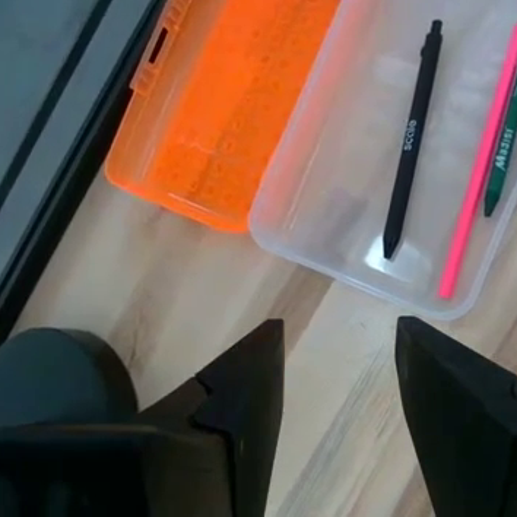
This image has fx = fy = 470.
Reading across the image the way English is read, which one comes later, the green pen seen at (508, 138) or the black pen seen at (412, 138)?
the green pen
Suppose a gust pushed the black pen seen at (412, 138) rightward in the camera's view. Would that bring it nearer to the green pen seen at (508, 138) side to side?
yes
